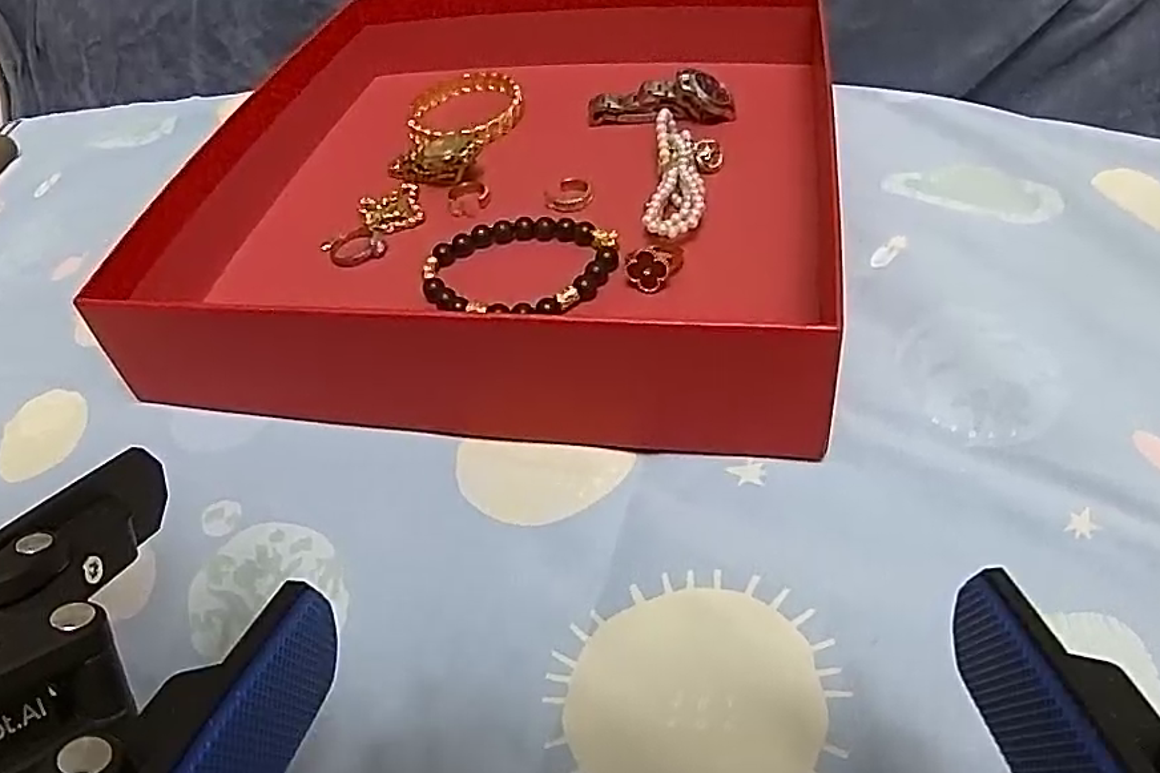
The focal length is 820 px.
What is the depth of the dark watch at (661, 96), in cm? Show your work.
Actual span ≈ 6.1 cm
Endpoints: (593, 97), (733, 96)
Apparent span = √((733 − 593)² + (97 − 96)²) = 140 px
Depth = focal length × actual span / apparent span = 820 × 6.1 / 140 = 35.7 cm
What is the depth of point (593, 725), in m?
0.174
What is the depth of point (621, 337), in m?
0.196
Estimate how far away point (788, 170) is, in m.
0.318
